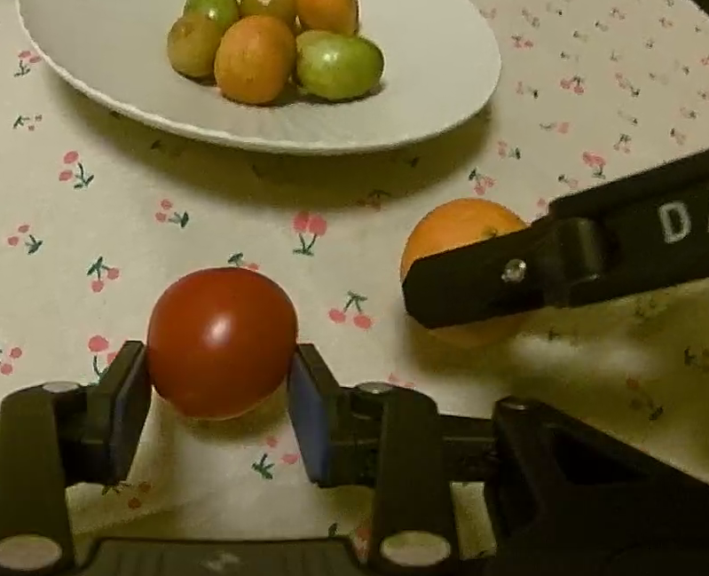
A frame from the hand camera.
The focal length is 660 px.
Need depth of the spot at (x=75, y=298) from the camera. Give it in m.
Approximately 0.198 m.
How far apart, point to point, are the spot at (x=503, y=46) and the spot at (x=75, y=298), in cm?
Approximately 27.5 cm.
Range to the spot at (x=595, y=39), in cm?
Approximately 39.0 cm.
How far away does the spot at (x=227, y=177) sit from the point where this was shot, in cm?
Approximately 23.9 cm.
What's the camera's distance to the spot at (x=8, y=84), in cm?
Approximately 24.8 cm.
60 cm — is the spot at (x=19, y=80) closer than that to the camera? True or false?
True.
